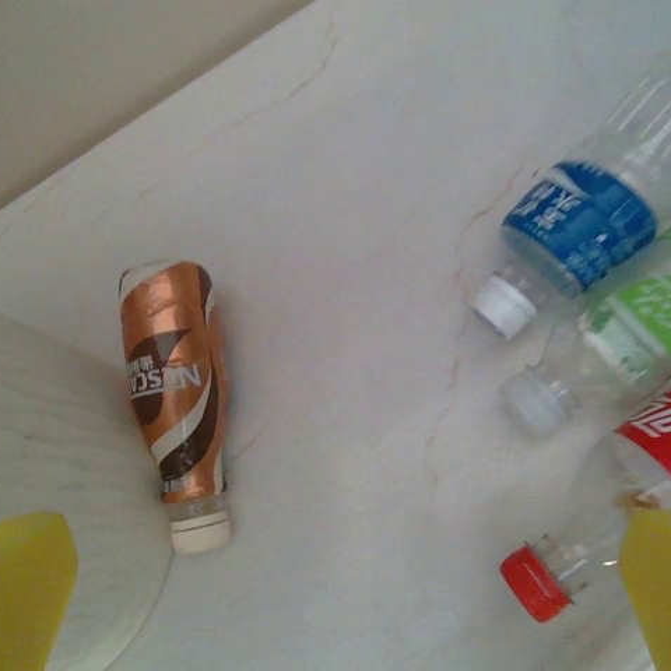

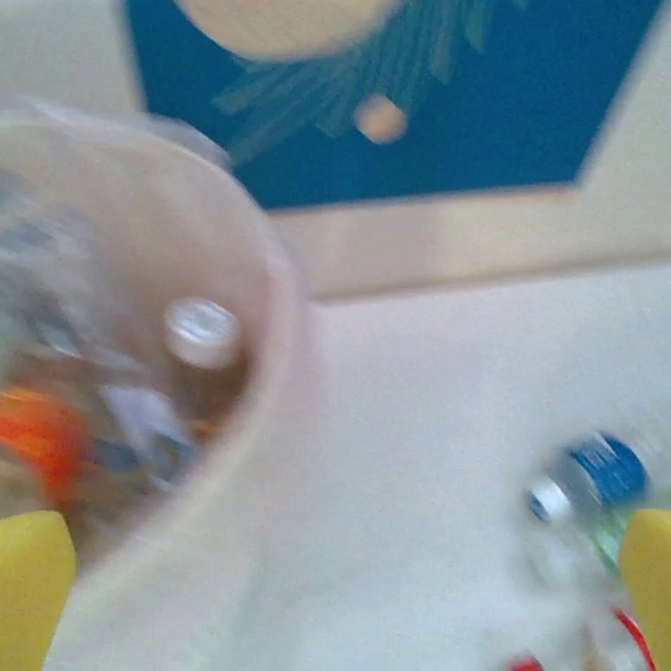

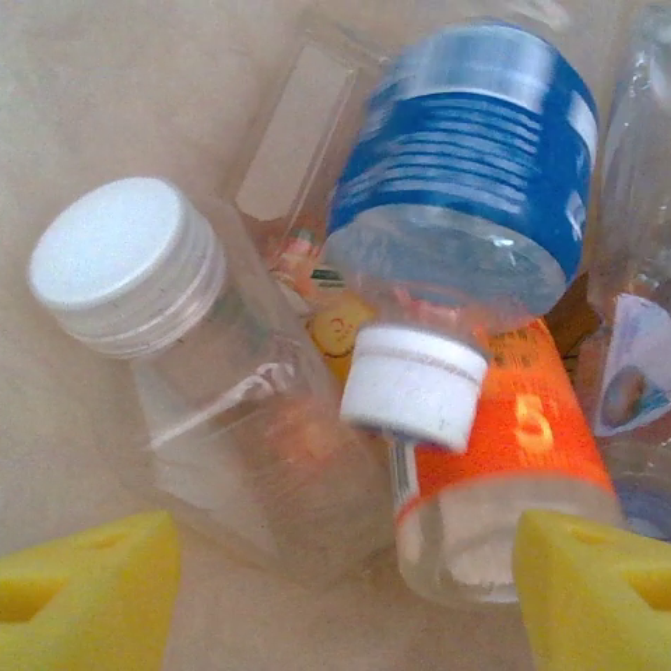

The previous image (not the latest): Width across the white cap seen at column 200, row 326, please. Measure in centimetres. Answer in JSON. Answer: {"answer_cm": 3.5}
